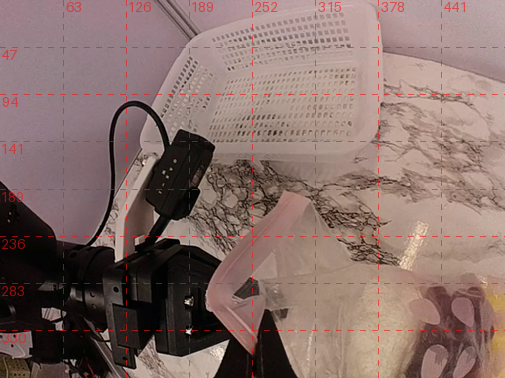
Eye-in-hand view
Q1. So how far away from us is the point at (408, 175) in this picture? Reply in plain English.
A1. From where the picture was taken, the point at (408, 175) is about 11.8 in away.

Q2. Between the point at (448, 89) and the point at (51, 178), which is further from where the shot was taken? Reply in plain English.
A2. Given the point at (51, 178) and the point at (448, 89), the farther one from the lens is the point at (51, 178).

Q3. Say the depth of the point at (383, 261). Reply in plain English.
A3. The z-distance from the camera to the point at (383, 261) is 10.9 in.

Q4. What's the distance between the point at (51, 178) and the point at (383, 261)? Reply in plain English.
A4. Between the point at (51, 178) and the point at (383, 261), the distance is 25.4 in.

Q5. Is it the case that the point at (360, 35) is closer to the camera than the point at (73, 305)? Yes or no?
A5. No.

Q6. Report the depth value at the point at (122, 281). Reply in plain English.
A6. The point at (122, 281) sits 4.9 in from the camera.

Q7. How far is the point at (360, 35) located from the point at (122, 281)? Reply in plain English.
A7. A string stretched from the point at (360, 35) to the point at (122, 281) would measure 16.8 in.

